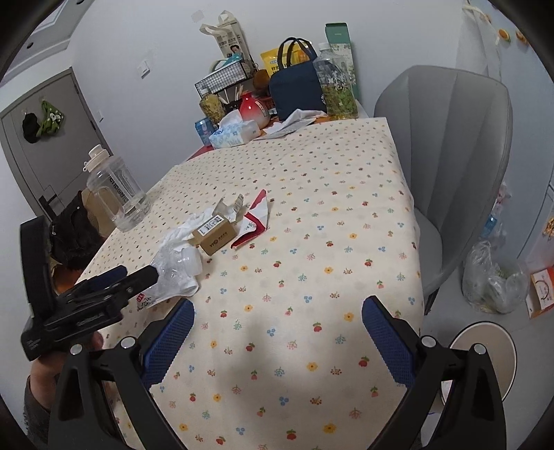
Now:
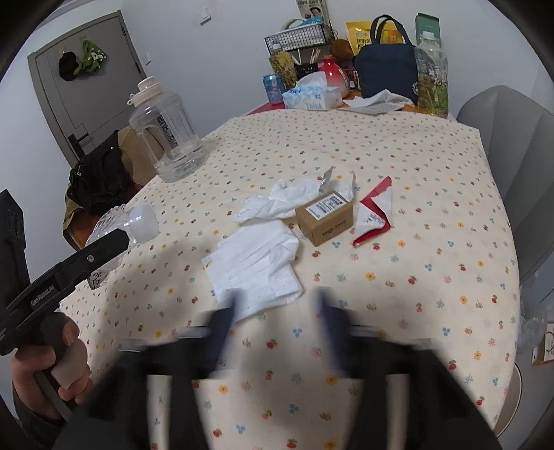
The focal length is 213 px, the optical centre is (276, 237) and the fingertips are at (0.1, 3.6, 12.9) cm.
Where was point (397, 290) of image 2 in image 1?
[264, 274]
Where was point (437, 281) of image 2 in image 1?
[301, 260]
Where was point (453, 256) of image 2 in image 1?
[321, 237]
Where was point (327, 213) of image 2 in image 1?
[209, 230]
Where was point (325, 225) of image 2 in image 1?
[210, 239]
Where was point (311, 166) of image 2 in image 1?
[219, 197]
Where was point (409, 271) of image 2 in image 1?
[276, 258]
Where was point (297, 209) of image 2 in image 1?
[193, 231]
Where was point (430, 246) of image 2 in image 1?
[298, 234]
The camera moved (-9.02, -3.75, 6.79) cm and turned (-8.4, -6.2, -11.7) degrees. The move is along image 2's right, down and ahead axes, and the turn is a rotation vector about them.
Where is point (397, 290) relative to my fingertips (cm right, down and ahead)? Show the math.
Match in image 1: (264, 274)
Lens distortion: too large to triangulate
Estimated depth ≈ 14.6 cm
Right of the camera ≈ 9.6 cm
Down from the camera ≈ 4.2 cm
From the fingertips = (right, down, depth) - fingertips = (9.6, 4.2, 14.6) - (0.1, 3.6, 12.9) = (9.5, 0.6, 1.7) cm
If I closed now, would that point be between the fingertips? no
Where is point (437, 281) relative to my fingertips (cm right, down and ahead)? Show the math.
Match in image 1: (301, 260)
Lens distortion: too large to triangulate
Estimated depth ≈ 13.7 cm
Right of the camera ≈ 13.4 cm
Down from the camera ≈ 3.7 cm
From the fingertips = (right, down, depth) - fingertips = (13.4, 3.7, 13.7) - (0.1, 3.6, 12.9) = (13.3, 0.1, 0.8) cm
If I closed now, would that point be between the fingertips? no
